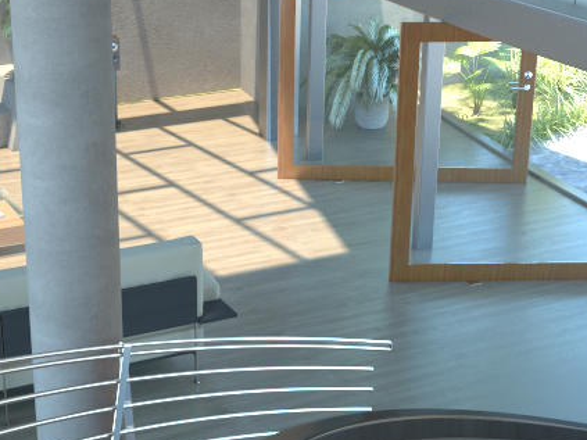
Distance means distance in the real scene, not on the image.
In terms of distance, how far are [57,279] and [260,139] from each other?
8.02 metres

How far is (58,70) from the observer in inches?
177

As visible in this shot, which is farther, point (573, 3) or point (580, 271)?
point (580, 271)

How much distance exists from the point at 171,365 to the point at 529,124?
3.15 metres

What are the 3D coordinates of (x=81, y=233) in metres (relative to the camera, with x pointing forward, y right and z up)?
(4.75, -0.83, -0.05)

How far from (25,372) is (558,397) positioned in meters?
3.28

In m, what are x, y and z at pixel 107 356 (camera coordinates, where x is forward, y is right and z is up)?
(4.81, -0.73, -0.54)

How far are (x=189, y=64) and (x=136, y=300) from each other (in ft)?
23.5

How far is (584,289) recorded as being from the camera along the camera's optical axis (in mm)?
9327

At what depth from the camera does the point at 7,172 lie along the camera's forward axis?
11618 mm

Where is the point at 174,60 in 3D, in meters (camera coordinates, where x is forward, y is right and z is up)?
(14.07, -1.37, 1.84)

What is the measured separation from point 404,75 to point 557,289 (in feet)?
6.54

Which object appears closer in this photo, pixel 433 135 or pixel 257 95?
pixel 433 135

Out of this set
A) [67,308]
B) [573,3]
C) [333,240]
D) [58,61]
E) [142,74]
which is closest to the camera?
[58,61]

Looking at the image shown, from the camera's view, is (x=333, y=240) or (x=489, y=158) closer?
(x=489, y=158)

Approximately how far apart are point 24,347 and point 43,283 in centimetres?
243

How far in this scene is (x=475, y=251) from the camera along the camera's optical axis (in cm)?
935

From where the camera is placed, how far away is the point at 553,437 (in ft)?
16.8

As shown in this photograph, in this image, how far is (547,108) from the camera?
8.99 m

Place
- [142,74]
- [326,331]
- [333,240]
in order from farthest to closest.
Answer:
[142,74] → [333,240] → [326,331]

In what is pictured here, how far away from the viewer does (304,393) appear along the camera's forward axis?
7733 mm

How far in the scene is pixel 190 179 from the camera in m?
11.5

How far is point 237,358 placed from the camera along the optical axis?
8151 mm
